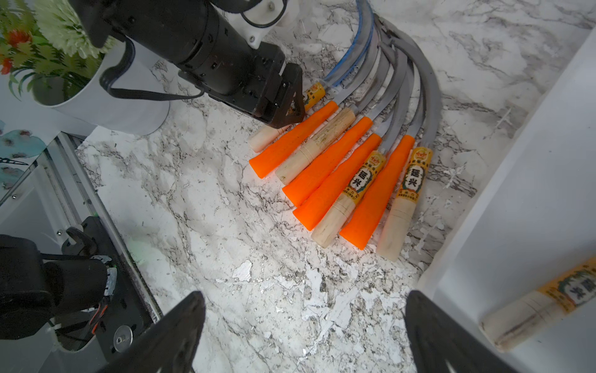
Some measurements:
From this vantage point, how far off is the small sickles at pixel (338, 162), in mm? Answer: Depth: 273 millimetres.
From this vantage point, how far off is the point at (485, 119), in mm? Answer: Depth: 253 millimetres.
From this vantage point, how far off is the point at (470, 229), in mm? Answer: Depth: 170 millimetres.
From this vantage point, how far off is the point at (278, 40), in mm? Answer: Depth: 350 millimetres.
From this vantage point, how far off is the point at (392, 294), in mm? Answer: Depth: 233 millimetres.
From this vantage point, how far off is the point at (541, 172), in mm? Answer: Depth: 227 millimetres.
